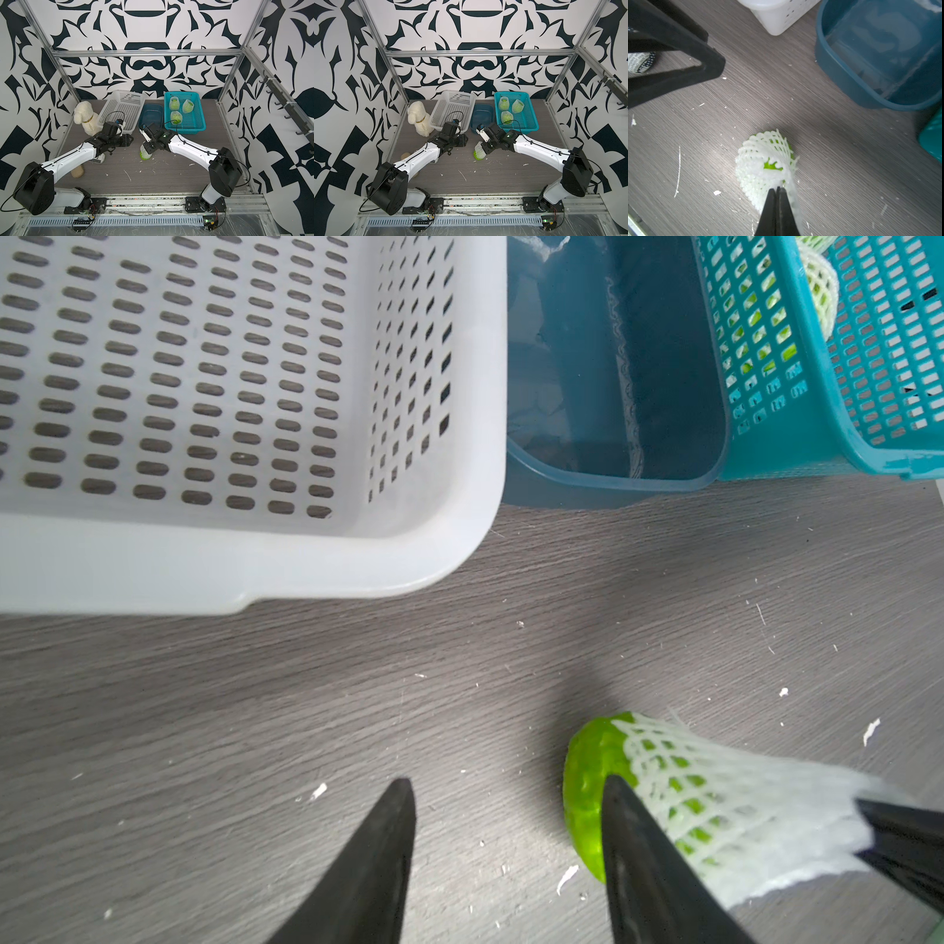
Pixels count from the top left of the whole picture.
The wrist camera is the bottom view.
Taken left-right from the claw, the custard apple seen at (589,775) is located four centimetres to the right.
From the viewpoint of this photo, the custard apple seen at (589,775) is eighteen centimetres away.
